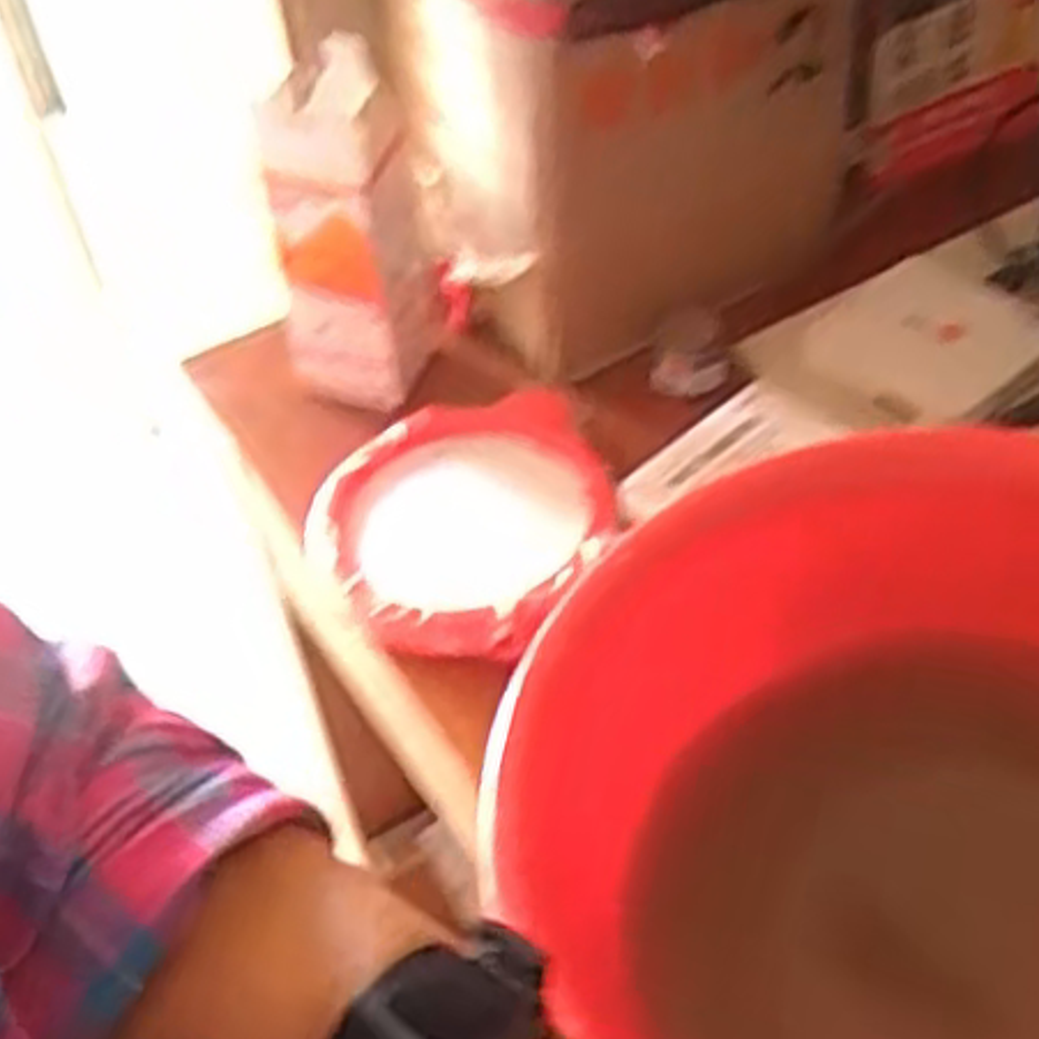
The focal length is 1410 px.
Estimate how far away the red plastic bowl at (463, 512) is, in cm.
72.6
